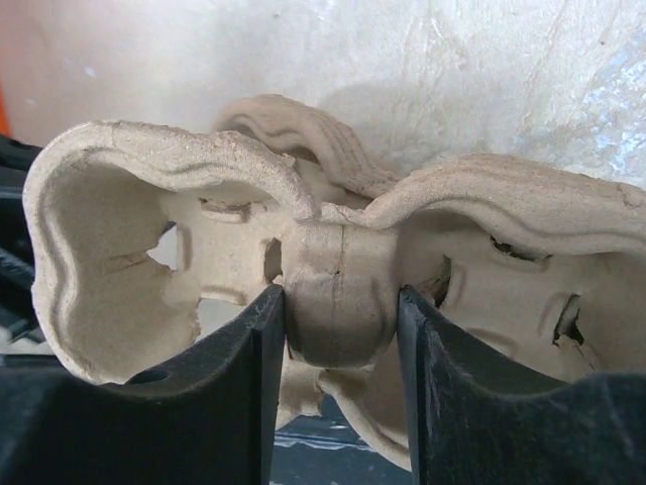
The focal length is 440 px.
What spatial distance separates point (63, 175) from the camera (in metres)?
0.151

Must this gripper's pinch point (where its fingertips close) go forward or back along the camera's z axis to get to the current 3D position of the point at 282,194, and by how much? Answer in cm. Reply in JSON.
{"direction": "back", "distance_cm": 2.0}

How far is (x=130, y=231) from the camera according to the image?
17.6 cm

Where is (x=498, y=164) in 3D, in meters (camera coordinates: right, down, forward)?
(0.051, -0.023, 0.125)

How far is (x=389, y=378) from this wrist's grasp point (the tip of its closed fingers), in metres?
0.036

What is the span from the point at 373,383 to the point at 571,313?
7.6 cm

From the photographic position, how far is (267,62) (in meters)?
0.261

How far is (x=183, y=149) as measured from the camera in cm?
13.4

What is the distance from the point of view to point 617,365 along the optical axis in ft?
0.466

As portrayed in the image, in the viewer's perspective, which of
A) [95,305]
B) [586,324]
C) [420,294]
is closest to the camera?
[420,294]

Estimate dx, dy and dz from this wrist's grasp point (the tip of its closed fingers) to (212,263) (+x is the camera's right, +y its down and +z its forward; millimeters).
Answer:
(-54, -9, 43)

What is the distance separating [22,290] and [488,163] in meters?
0.202

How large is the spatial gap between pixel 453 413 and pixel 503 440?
0.061ft

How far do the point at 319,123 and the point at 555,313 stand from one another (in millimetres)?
112

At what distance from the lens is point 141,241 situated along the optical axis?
0.591ft

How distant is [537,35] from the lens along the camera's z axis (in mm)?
202

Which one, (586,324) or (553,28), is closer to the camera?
(586,324)

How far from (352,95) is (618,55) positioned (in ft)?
0.426

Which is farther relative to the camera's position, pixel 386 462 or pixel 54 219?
pixel 386 462

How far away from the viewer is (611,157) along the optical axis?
0.205m

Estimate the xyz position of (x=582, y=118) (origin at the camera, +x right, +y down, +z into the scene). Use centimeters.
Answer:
(12.6, -6.0, 20.5)

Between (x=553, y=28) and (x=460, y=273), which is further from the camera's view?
(x=553, y=28)

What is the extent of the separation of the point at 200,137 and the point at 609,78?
0.186 meters

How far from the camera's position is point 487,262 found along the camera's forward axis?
0.159 meters

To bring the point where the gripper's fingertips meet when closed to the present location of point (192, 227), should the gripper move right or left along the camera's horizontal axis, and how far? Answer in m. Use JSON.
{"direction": "left", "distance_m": 0.061}

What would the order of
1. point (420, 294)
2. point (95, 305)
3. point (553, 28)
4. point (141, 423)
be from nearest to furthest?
1. point (141, 423)
2. point (420, 294)
3. point (95, 305)
4. point (553, 28)

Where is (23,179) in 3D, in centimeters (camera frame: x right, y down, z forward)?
(-12.5, -2.6, 18.8)
